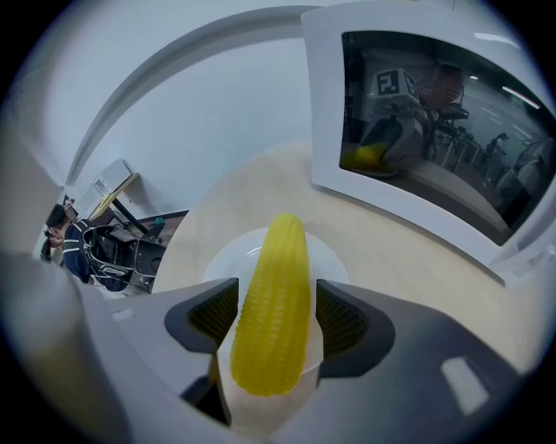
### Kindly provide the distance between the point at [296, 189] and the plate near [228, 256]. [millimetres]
165 millimeters.

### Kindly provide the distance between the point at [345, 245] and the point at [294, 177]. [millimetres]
180 millimeters.

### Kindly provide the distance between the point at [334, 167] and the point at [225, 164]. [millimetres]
1084 millimeters.

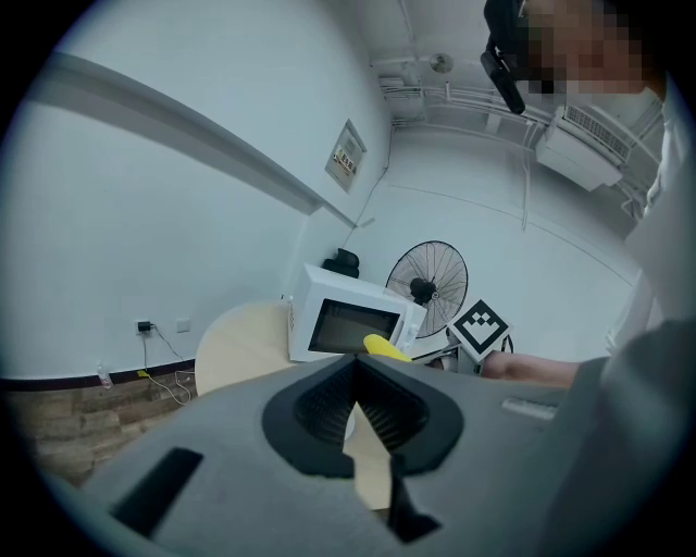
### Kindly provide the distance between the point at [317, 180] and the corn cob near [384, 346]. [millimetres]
1263 millimeters.

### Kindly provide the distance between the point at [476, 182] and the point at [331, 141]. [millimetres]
1620 millimeters.

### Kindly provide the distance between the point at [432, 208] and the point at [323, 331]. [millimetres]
1796 millimeters.

